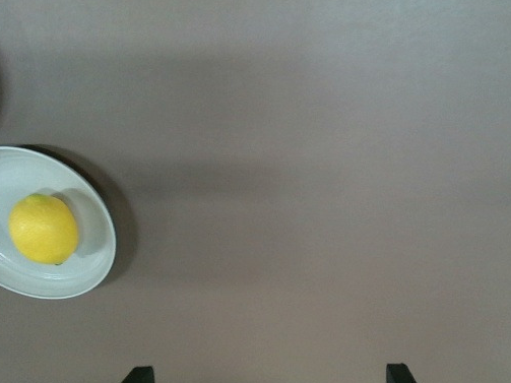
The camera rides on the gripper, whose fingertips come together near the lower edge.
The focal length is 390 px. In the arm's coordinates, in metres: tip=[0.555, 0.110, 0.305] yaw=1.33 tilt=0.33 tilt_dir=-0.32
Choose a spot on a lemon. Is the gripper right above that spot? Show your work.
Lemon: pixel (44, 231)
Going straight down, the gripper lands at: (292, 162)
Gap right in the image ≈ -0.264 m
Gap up in the image ≈ -0.057 m
Image right, in the arm's axes = (cos(yaw), sin(yaw)) = (cos(1.33), sin(1.33)) = (0.238, 0.971)
Image up, in the arm's axes = (-sin(yaw), cos(yaw)) = (-0.971, 0.238)
Move = gap right × image right + gap up × image up = -0.264 × (0.238, 0.971) + (-0.057) × (-0.971, 0.238) = (-0.007, -0.270) m
Goal = tip + move = (0.555, 0.110) + (-0.007, -0.270) = (0.548, -0.160) m
Length of the move = √((-0.007)² + (-0.270)²) = 0.270 m
Lined up (within 0.02 m)? 0.270 ≥ 0.02, so no
